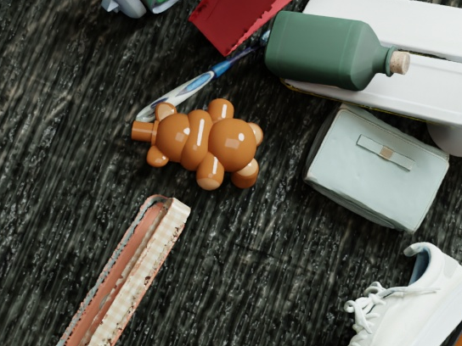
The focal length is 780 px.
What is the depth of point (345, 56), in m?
0.717
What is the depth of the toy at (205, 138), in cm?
77.1
